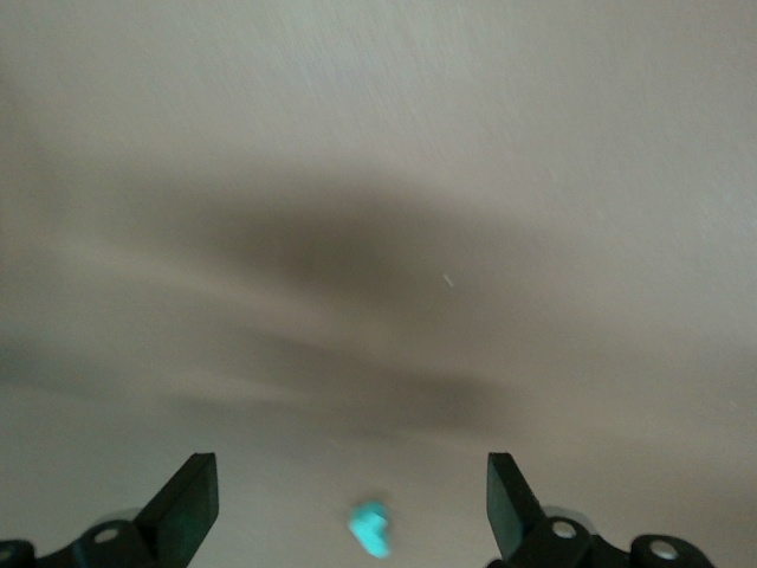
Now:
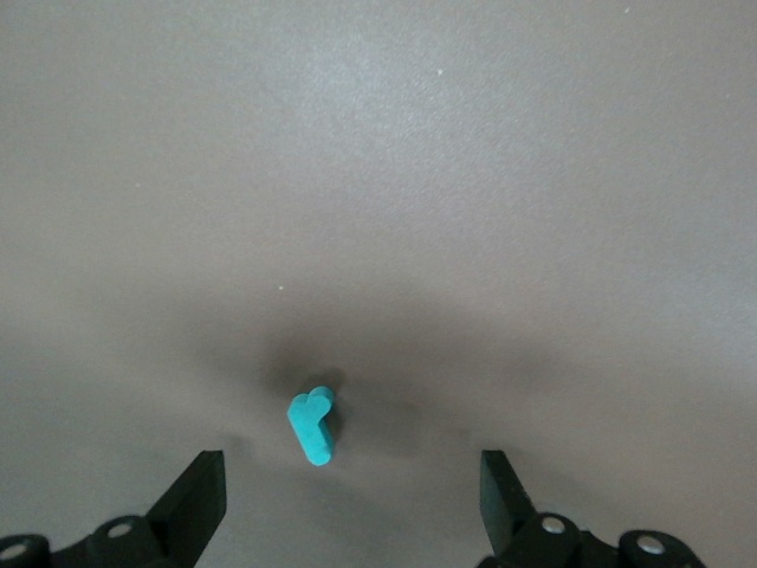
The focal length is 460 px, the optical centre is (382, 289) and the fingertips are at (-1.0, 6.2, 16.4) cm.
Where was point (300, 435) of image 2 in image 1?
[364, 541]
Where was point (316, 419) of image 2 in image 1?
[376, 530]
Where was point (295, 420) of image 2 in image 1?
[361, 534]
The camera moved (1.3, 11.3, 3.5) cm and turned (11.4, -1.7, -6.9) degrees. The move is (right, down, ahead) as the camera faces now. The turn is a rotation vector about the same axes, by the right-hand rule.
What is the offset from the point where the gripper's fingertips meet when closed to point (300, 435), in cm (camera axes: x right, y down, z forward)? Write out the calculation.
Match in image 1: (364, 541)
Lens distortion: small
With the camera's turn undone = (364, 541) rotated by (-11.4, 1.7, 6.9) degrees = (336, 672)
Shift in y = 672 − 435 = 237 px
Pixels from centre = 672 − 289 = 383 px
Depth = (focal length × move down − pixels from centre × move ahead) / shift = (460 × 11.3 − 383 × 3.5) / 237 = (5198 − 1340.5) / 237 = 3857.5 / 237 = 16.3 cm
Right of the camera = (x − centre x) × depth / focal length = (300 − 382) × 16.3 / 460 = -2.9 cm
Down from the camera = (y − centre y) × depth / focal length = (435 − 289) × 16.3 / 460 = 5.2 cm
From the fingertips = (right, down, depth) − fingertips = (-2.9, 5.2, 16.3) − (-1.0, 6.2, 16.4) = (-1.9, -1.0, -0.1) cm
Between the fingers? maybe
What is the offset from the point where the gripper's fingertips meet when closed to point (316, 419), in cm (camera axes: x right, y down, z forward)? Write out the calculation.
Match in image 1: (376, 530)
Lens distortion: small
With the camera's turn undone = (376, 530) rotated by (-11.4, 1.7, 6.9) degrees = (351, 660)
Shift in y = 660 − 419 = 241 px
Pixels from centre = 660 − 289 = 371 px
Depth = (focal length × move down − pixels from centre × move ahead) / shift = (460 × 11.3 − 371 × 3.5) / 241 = (5198 − 1298.5) / 241 = 3899.5 / 241 = 16.2 cm
Right of the camera = (x − centre x) × depth / focal length = (316 − 382) × 16.2 / 460 = -2.3 cm
Down from the camera = (y − centre y) × depth / focal length = (419 − 289) × 16.2 / 460 = 4.6 cm
From the fingertips = (right, down, depth) − fingertips = (-2.3, 4.6, 16.2) − (-1.0, 6.2, 16.4) = (-1.3, -1.6, -0.2) cm
Between the fingers? maybe
